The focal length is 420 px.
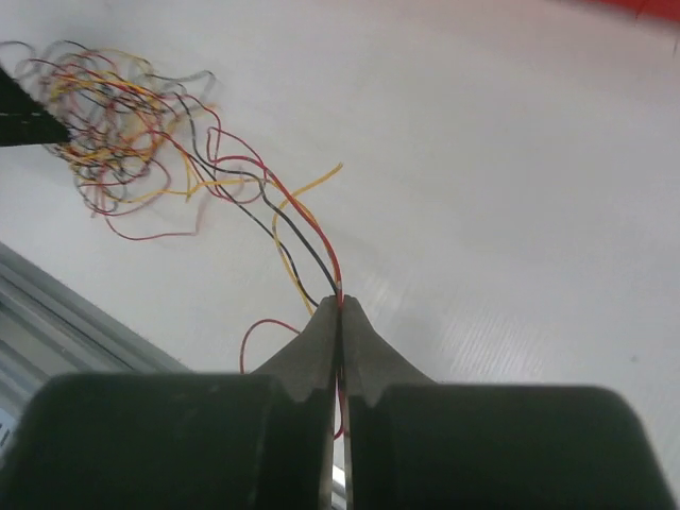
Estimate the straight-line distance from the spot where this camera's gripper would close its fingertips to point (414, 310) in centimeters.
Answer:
19.6

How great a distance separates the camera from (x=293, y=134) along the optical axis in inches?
14.75

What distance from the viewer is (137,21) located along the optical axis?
423mm

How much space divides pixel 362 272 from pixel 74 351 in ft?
0.930

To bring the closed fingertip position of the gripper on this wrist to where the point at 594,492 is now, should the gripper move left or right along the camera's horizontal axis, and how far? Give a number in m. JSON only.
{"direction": "right", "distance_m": 0.018}

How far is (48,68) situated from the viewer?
1.427 ft

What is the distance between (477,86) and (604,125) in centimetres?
10.4

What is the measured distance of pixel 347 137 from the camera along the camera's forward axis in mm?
364

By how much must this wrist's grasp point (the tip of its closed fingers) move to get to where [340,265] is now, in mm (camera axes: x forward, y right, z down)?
(201, 1, -12)

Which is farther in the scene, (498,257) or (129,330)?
(129,330)

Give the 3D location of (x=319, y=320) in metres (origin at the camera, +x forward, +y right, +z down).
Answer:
(0.113, -0.006, 0.017)

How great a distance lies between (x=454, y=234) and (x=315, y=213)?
11.9cm

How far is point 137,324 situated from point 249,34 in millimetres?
296

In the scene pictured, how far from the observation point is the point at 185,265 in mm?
377

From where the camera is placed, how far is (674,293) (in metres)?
0.300

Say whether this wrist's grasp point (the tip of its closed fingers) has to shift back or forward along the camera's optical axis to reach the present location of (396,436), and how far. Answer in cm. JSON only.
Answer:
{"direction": "back", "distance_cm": 11.9}

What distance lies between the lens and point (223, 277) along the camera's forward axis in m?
0.368

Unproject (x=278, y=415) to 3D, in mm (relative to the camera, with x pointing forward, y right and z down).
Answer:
(35, -5, 14)

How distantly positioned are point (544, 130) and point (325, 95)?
0.189 metres

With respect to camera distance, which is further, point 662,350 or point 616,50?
point 616,50

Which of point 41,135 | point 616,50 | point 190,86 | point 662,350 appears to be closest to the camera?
point 662,350

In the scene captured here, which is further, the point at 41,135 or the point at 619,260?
the point at 41,135

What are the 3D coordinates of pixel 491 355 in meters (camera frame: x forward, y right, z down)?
(0.318, 0.116, 0.076)

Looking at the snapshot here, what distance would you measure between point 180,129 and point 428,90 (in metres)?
0.236

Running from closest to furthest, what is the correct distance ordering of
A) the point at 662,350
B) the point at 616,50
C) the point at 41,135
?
1. the point at 662,350
2. the point at 616,50
3. the point at 41,135

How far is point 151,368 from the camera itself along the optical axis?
36.9 centimetres

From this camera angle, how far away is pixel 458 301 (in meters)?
0.328
